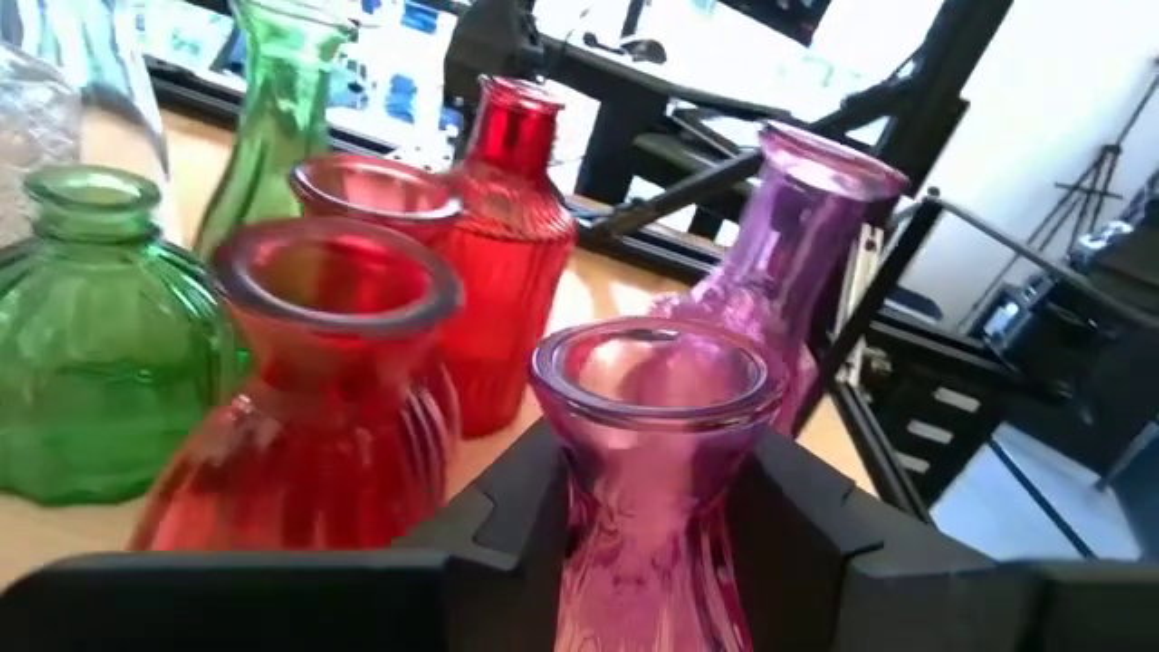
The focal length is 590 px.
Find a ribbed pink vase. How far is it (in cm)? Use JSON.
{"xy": [658, 388], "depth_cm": 10.2}
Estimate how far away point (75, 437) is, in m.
0.15
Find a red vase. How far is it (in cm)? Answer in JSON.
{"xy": [509, 245], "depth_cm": 19.2}
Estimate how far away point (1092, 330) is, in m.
0.57
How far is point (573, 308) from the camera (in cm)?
45.7
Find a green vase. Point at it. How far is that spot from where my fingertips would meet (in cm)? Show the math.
Where the fingertips would meet: pixel (638, 434), depth ≈ 11.0 cm
Green vase: pixel (118, 350), depth ≈ 15.0 cm
Ahead = object depth - fingertip depth = 15.0 - 11.0 = 4.0 cm
Right of the fingertips ≈ -13.1 cm
Down from the fingertips ≈ -1.4 cm
Total distance = sqrt(ahead^2 + right^2 + down^2) = sqrt(4.0^2 + (-13.1)^2 + (-1.4)^2) = 13.8 cm
